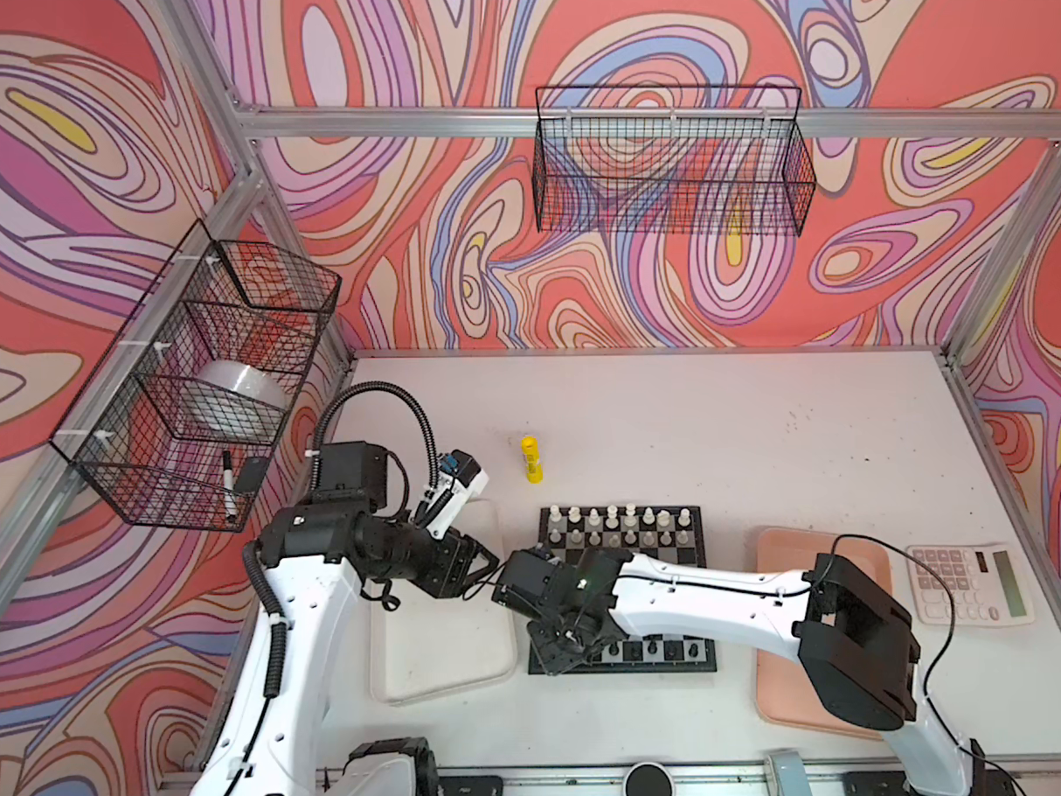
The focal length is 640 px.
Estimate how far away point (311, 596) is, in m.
0.48
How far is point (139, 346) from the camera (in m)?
0.71
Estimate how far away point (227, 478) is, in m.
0.74
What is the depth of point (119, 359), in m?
0.70
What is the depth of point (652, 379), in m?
1.26
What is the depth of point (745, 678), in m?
0.85
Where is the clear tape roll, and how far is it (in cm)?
(258, 383), 74.6 cm
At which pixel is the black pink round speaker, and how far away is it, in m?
(648, 790), 0.718 m
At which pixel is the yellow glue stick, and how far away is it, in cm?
(530, 444), 98.9 cm
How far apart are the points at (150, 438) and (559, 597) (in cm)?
49.9
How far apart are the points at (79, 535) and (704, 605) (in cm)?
65.2
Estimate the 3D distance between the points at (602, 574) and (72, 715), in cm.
56.2
